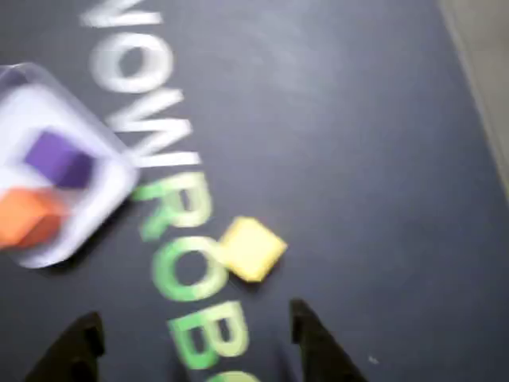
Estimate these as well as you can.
Jaw opening for the purple block at pixel (56, 157)? Use a full sentence.
The width across the purple block at pixel (56, 157) works out to 2.5 centimeters.

Which has more distance from the camera: the tray or the yellow block at pixel (250, 247)? Use a full sentence.
Of the yellow block at pixel (250, 247) and the tray, the camera is farther from the tray.

